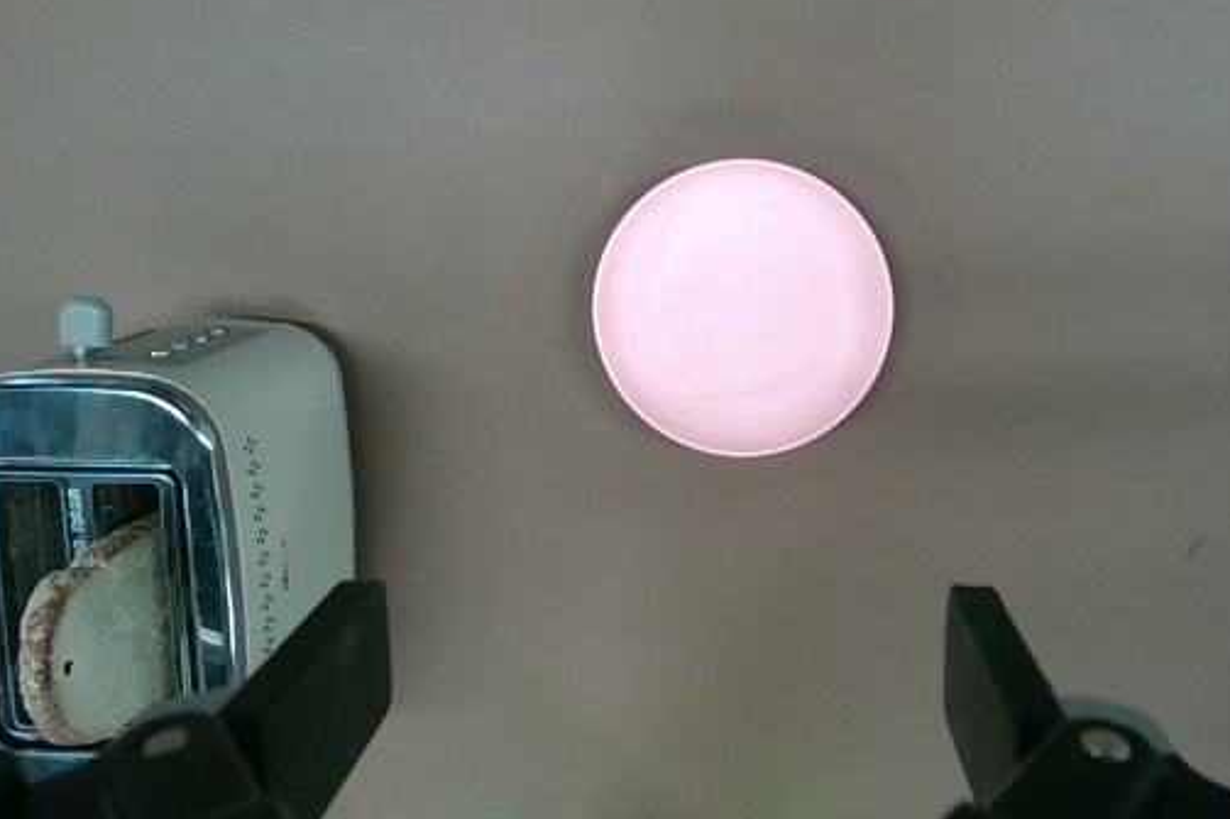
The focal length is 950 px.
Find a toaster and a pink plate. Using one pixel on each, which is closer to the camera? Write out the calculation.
Toaster: at (206, 421), depth ≈ 49.2 cm
Pink plate: at (744, 287), depth ≈ 65.3 cm
Compare the depths: 49.2 < 65.3
Closer to the camera: toaster
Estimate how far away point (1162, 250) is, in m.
0.65
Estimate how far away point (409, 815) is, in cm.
71.5
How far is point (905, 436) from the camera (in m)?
0.67
